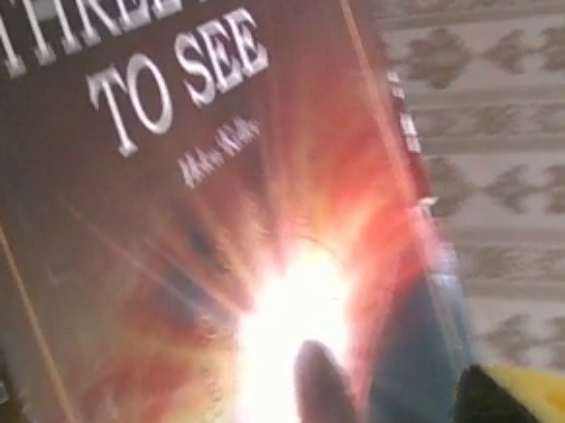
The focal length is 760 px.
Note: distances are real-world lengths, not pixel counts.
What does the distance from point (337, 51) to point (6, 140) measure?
108 millimetres

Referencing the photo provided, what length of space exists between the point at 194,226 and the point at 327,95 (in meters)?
0.064

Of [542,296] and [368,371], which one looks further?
[542,296]

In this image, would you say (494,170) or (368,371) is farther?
(494,170)

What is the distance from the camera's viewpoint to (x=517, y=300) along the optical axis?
728 mm

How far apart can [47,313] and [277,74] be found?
8.3 cm

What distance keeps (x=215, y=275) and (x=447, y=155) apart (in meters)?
0.672

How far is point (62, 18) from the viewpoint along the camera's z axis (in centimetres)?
10.5

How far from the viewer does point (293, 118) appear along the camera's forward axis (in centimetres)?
16.4

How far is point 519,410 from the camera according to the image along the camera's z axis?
3.30 inches

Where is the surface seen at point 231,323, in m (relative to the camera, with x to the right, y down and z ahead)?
(-0.009, 0.019, 0.135)

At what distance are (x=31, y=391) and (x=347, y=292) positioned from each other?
94 millimetres

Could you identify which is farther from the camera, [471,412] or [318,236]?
[318,236]

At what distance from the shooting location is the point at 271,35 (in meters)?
0.160

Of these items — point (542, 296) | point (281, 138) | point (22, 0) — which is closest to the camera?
point (22, 0)

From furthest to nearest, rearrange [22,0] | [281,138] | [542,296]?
[542,296], [281,138], [22,0]

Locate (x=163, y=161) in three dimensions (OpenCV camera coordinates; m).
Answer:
(-0.020, -0.008, 0.123)

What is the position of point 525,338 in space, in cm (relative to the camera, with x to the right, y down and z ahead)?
(21.6, 11.2, 72.0)

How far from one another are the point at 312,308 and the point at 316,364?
1.1cm

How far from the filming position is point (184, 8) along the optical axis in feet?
0.442

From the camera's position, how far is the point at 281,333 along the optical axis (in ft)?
0.492

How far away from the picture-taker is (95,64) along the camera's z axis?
111 mm

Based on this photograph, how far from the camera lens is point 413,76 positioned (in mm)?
806
